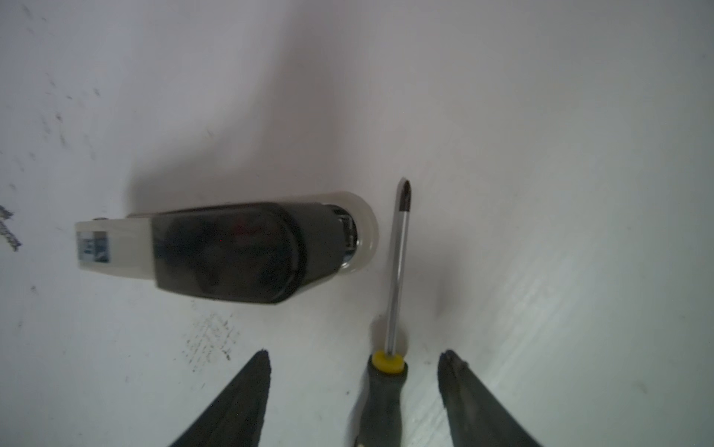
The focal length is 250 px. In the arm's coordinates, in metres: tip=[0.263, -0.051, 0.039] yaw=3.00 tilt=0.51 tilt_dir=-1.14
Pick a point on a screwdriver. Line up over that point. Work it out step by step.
Screwdriver: at (380, 421)
Where the gripper would land: (370, 327)
Offset right in the image ≈ 0.007 m
Offset up in the image ≈ -0.033 m
Image right, in the arm's axes = (cos(yaw), sin(yaw)) = (cos(3.00), sin(3.00)) = (-0.990, 0.141)
Image up, in the arm's axes = (-sin(yaw), cos(yaw)) = (-0.141, -0.990)
Move = offset right × image right + offset up × image up = 0.007 × (-0.990, 0.141) + (-0.033) × (-0.141, -0.990) = (-0.002, 0.034) m
New position = tip + move = (0.263, -0.051) + (-0.002, 0.034) = (0.261, -0.017) m
Distance to move = √((-0.002)² + 0.034²) = 0.034 m
Already lined up (within 0.02 m)? 0.034 ≥ 0.02, so no
